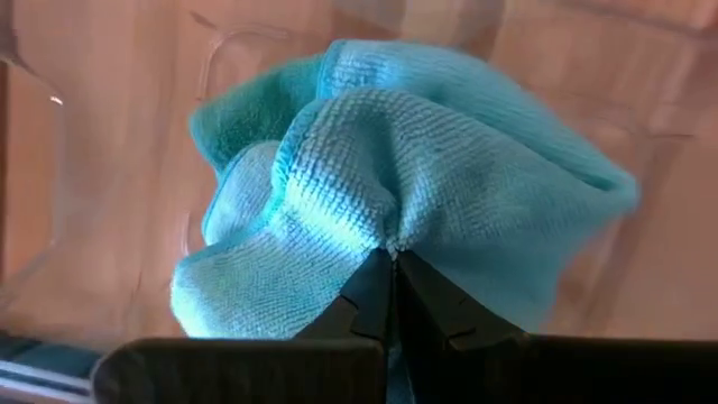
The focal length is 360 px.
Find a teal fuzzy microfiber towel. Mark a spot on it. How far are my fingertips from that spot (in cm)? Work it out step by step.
Where the fingertips would meet: at (395, 268), depth ≈ 11.0 cm
Teal fuzzy microfiber towel: at (383, 147), depth ≈ 10.3 cm
Ahead = object depth − fingertip depth = 10.3 − 11.0 = -0.7 cm
Right of the fingertips ≈ -0.4 cm
Down from the fingertips ≈ -3.5 cm
Straight-line distance = √(ahead² + right² + down²) = √((-0.7)² + (-0.4)² + (-3.5)²) = 3.6 cm
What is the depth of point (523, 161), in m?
0.10
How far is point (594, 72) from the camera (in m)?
0.17
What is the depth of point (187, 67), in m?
0.18
